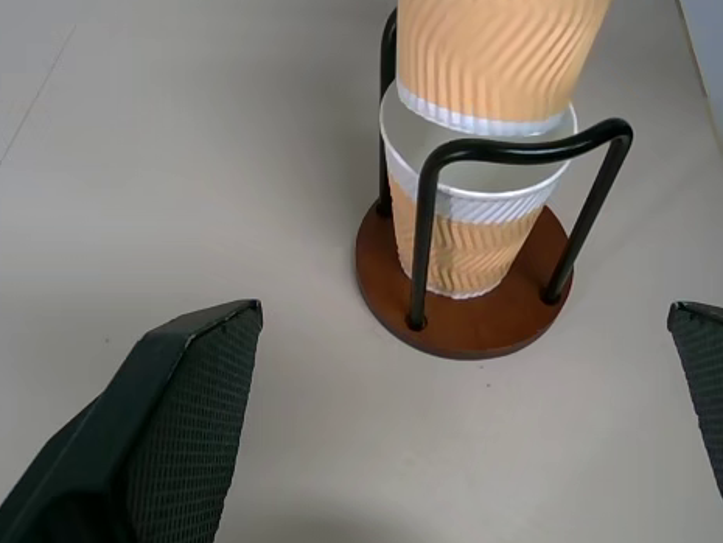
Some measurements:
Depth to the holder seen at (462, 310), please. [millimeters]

275

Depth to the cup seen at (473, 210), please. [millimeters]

213

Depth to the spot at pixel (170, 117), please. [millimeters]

347

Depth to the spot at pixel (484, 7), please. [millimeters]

162

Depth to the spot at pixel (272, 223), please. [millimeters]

309

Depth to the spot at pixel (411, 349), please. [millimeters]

276

